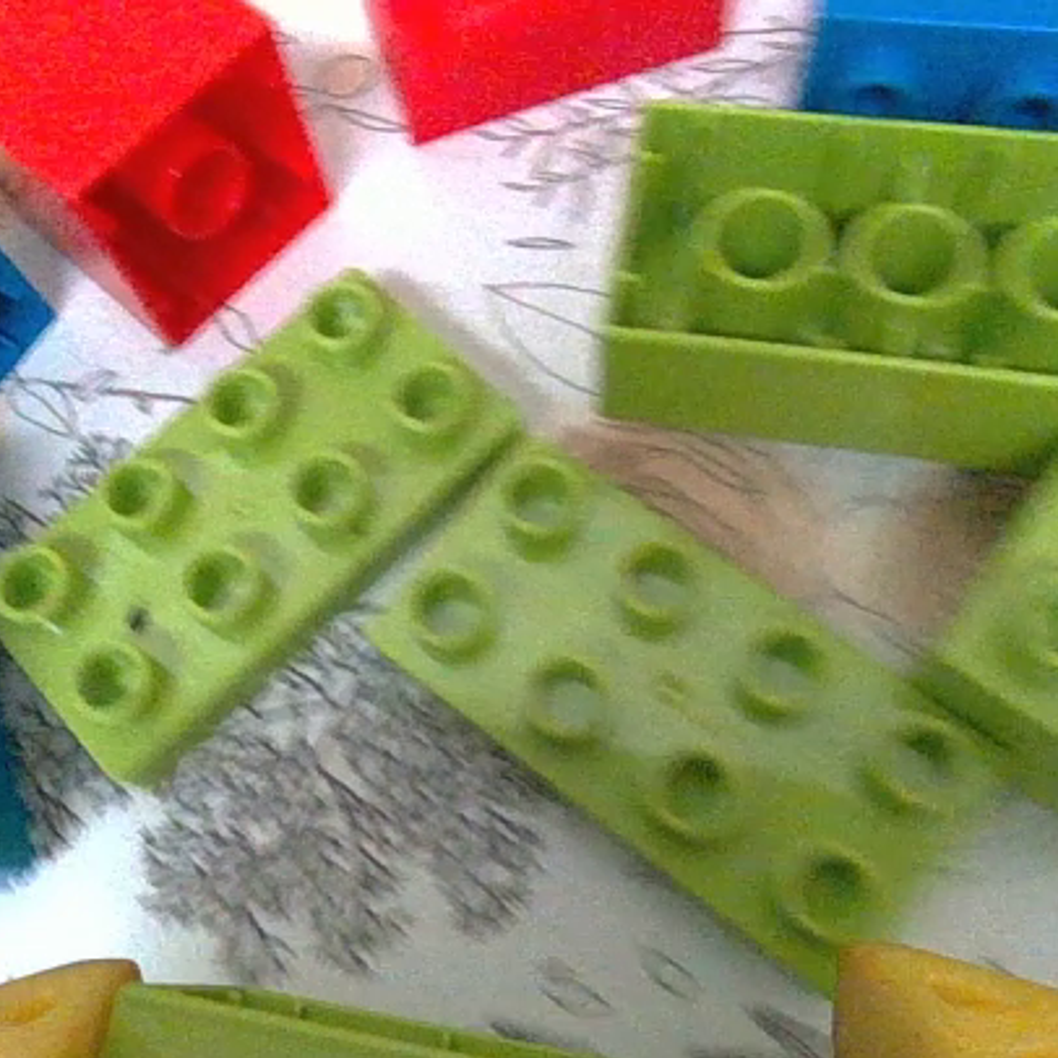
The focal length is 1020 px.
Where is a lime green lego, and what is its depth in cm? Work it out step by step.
Position in the image: (942, 293)
Opposite edges: (914, 454), (940, 127)
Size in pixels = sqrt((940 - 914)**2 + (454 - 127)**2) = 328 px
True size ~ 3.5 cm
Depth = focal length * true size / size in pixels = 1020 * 3.5 / 328 = 10.9 cm
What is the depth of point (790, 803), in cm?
10.4
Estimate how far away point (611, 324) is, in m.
0.107
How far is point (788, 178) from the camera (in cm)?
11.5
